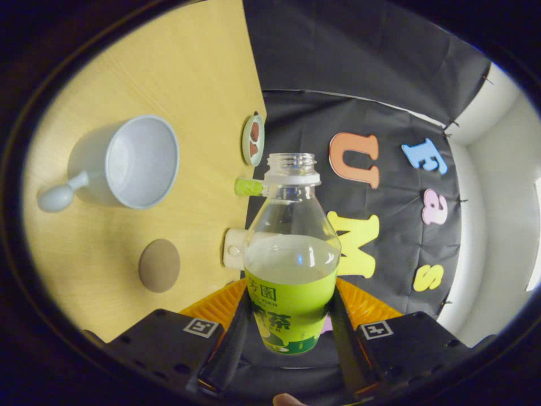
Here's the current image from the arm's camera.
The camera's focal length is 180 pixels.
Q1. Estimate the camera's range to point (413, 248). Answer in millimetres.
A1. 670

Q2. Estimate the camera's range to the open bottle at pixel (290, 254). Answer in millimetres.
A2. 96

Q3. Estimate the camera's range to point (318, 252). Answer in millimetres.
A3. 96

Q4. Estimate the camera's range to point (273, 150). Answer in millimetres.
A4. 794

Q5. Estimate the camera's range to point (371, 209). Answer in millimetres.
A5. 725

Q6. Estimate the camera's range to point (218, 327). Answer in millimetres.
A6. 68

